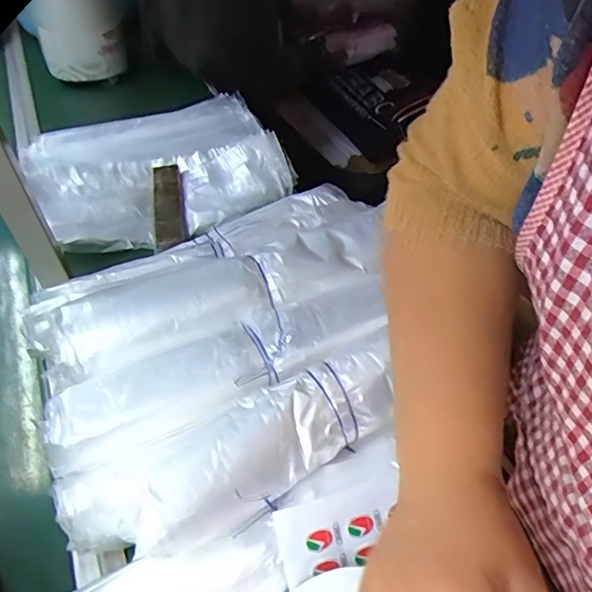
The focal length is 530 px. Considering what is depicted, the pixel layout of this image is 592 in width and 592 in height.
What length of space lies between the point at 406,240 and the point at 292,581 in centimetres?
25.4

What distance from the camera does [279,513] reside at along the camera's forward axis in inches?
15.13

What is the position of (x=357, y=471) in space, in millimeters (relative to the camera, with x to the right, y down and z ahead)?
(48, 139, 418)

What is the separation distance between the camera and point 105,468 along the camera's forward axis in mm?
425

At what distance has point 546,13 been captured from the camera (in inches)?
9.10

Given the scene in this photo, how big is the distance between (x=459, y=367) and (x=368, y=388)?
150 millimetres

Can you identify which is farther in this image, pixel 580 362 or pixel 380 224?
pixel 380 224

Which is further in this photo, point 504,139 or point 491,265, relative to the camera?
point 491,265

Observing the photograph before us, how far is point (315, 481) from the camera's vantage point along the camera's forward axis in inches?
16.39

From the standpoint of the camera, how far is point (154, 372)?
0.440 meters

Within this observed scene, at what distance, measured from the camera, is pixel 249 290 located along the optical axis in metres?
0.516

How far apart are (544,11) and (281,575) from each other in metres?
0.379

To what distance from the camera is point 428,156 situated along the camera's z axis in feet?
1.075

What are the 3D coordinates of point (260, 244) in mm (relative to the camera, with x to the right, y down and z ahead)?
(-38, -56, 569)

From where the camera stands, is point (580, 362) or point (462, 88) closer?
point (580, 362)

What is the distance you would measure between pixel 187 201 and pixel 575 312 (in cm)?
60.5

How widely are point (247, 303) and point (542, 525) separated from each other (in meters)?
0.310

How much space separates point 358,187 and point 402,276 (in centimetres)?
111.9

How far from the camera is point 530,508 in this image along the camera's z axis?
0.321 metres

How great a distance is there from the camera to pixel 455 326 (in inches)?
11.70

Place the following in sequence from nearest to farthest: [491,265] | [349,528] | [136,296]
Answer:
1. [491,265]
2. [349,528]
3. [136,296]

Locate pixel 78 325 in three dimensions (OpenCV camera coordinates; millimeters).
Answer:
(-194, 26, 472)

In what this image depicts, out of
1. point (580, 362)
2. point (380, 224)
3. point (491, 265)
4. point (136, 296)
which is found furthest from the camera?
point (380, 224)
